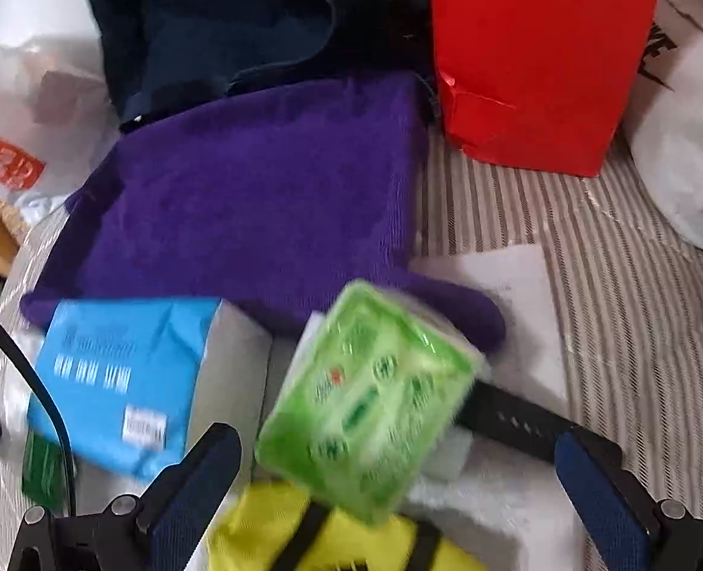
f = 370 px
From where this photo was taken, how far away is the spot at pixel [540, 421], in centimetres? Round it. approximately 13 cm
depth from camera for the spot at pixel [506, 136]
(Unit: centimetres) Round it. approximately 20 cm
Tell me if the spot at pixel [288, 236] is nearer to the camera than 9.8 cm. no
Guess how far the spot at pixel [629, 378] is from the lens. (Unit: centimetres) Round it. approximately 14 cm
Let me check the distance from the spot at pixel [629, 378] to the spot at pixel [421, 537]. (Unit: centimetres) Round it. approximately 13 cm
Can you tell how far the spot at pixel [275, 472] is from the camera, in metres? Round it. approximately 0.12 m
